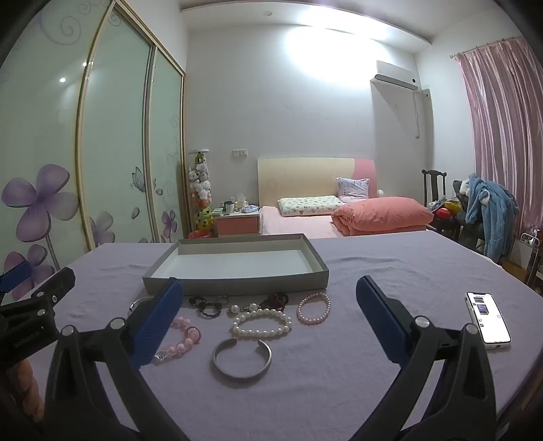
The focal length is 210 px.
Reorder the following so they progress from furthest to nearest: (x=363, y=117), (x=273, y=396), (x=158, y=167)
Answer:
(x=363, y=117), (x=158, y=167), (x=273, y=396)

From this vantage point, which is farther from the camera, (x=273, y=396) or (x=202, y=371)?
(x=202, y=371)

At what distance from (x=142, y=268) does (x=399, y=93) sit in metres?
3.405

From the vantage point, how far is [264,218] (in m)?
1.959

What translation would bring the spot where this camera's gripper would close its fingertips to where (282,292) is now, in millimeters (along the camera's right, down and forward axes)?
(19, 80, 197)

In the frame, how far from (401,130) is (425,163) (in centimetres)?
63.8

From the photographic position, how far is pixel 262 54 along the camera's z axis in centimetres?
200.3

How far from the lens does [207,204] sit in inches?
88.52

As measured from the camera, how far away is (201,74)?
79.76 inches

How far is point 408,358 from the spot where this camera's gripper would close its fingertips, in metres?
0.093

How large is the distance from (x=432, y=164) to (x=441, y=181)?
0.442m

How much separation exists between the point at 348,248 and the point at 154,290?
0.440 m

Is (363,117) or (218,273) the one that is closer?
(218,273)

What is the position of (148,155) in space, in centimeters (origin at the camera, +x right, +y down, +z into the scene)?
(-99.0, -53.6, 142.1)

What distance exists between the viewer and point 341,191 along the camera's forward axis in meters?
2.281

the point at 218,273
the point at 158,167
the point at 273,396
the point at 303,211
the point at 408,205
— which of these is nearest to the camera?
the point at 273,396

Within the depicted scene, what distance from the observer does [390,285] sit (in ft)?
1.030

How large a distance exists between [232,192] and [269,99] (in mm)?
1211

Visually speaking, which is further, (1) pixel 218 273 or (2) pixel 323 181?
(2) pixel 323 181

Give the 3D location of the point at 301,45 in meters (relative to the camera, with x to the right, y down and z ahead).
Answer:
(0.407, -2.303, 1.978)

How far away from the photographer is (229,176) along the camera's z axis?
2346 mm

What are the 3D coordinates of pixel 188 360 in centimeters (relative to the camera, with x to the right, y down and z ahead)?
(-9.5, 16.0, 18.8)

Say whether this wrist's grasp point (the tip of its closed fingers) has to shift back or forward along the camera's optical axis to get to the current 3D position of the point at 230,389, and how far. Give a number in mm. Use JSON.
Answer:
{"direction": "forward", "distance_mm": 25}

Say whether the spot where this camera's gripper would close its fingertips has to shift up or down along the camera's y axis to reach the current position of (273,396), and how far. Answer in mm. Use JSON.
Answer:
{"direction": "down", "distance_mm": 130}

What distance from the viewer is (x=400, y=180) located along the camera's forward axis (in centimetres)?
243.8

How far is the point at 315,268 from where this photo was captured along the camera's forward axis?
15.25 inches

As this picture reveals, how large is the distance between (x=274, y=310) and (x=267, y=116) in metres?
2.356
